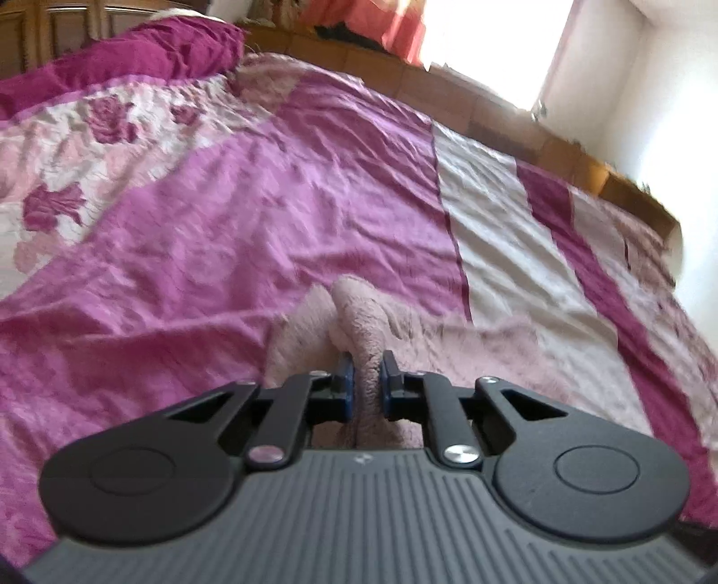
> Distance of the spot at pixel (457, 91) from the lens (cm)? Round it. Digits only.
190
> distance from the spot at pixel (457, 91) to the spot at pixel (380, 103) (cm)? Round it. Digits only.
136
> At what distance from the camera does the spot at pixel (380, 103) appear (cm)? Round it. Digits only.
89
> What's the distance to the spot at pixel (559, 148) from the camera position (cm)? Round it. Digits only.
203
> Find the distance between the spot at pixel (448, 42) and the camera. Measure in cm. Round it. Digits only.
208
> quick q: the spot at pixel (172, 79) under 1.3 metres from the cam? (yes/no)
Yes.
